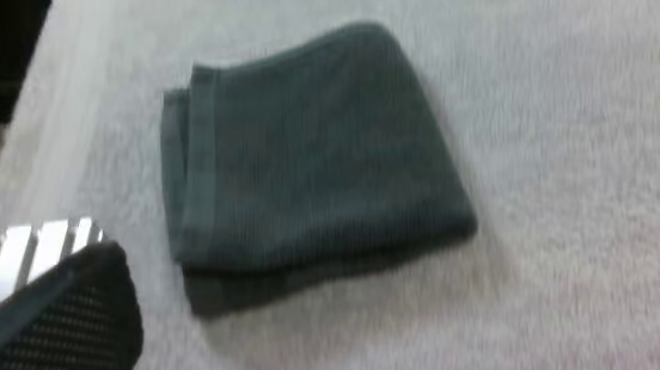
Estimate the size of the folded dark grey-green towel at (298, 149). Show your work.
True span: about 14.0 cm
Endpoints: (161, 174), (438, 125)
Span in the image = sqrt((438 - 161)^2 + (174 - 125)^2) = 281 px
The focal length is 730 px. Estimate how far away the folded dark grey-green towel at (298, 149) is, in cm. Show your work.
Depth = focal length * true span / span in the image = 730 * 14.0 / 281 = 36.4 cm
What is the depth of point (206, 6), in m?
0.473
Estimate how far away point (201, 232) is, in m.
0.320
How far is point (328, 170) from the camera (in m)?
0.342
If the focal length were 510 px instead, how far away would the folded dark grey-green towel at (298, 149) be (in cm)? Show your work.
Depth = focal length * true span / span in the image = 510 * 14.0 / 281 = 25.4 cm
